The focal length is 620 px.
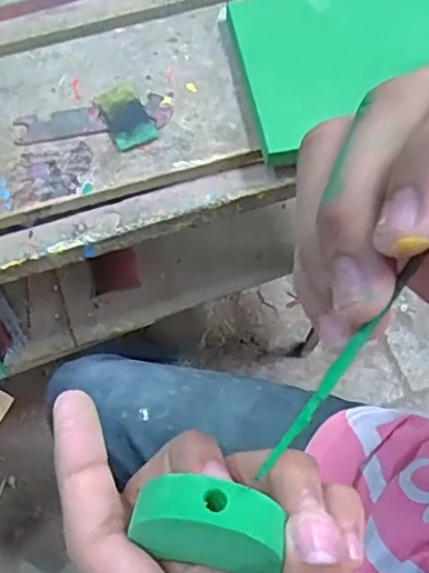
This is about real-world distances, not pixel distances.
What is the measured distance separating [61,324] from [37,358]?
53mm

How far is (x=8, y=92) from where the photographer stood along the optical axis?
1.885 ft

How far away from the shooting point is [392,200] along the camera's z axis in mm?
122

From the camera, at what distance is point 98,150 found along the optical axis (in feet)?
1.79

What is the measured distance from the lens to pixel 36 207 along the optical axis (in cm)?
52.3

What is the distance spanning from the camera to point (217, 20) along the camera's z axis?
2.009 ft

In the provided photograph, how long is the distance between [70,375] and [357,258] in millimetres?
504

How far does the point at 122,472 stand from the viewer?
0.55m

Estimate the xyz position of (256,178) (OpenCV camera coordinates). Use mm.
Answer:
(36, -96, 563)

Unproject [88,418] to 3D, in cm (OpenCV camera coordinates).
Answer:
(-3.7, 3.9, 18.1)

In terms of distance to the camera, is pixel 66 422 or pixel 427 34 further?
pixel 427 34

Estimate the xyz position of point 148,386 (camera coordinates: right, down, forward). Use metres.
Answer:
(-0.060, 0.091, 0.558)

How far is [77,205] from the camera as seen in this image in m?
0.54

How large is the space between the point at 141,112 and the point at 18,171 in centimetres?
12.1

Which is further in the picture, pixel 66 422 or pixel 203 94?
pixel 203 94

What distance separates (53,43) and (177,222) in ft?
0.71

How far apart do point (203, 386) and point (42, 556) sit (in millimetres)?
604

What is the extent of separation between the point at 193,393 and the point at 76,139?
0.814 feet

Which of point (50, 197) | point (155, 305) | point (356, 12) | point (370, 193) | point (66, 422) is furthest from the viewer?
point (155, 305)

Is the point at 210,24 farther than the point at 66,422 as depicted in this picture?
Yes

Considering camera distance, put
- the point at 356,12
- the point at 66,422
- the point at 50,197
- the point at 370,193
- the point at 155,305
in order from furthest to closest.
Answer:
1. the point at 155,305
2. the point at 356,12
3. the point at 50,197
4. the point at 66,422
5. the point at 370,193

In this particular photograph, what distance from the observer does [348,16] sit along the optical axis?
0.58m

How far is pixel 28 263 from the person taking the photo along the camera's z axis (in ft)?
1.74
